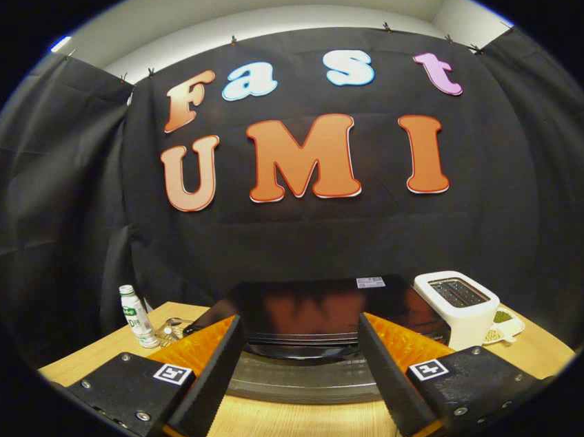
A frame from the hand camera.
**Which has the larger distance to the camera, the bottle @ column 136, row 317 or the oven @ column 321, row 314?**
bottle

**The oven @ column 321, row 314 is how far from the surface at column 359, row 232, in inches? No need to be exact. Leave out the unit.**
16

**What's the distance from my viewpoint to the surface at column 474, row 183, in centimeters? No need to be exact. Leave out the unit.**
54

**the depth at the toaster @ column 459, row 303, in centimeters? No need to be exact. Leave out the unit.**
26

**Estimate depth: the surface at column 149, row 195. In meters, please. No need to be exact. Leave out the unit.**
0.78

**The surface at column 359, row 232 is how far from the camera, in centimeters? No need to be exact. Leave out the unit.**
62

